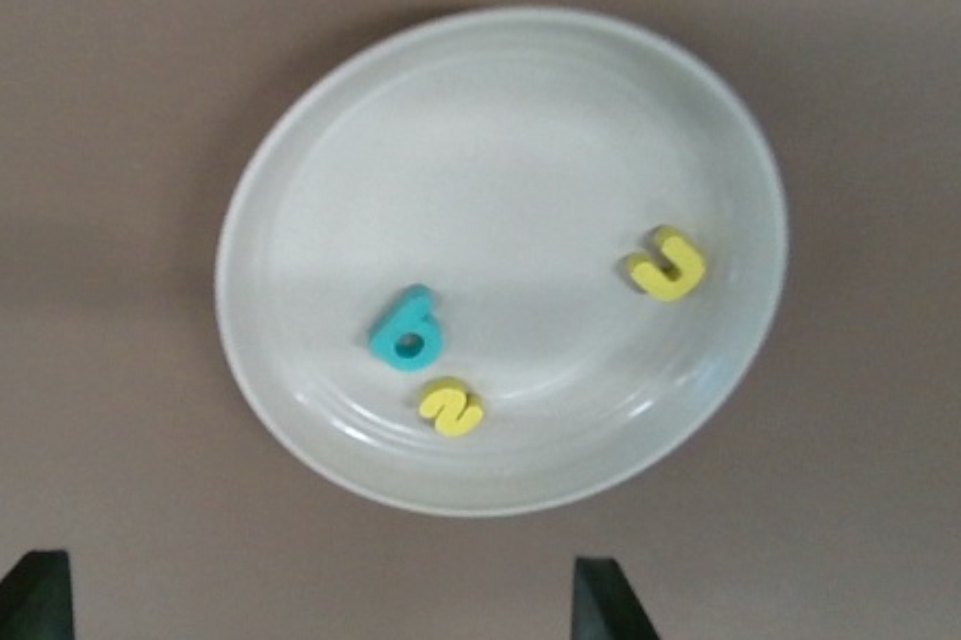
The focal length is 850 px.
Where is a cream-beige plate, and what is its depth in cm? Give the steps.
Position in the image: (513, 108)
Edge pixels: (241, 392), (761, 132)
Size in pixels = sqrt((761 - 241)**2 + (392 - 132)**2) = 581 px
Physical size ~ 19.8 cm
Distance from the camera = focal length * physical size / size in pixels = 850 * 19.8 / 581 = 29.0 cm
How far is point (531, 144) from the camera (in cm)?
29.4
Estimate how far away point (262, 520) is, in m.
0.367
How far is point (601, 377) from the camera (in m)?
0.337
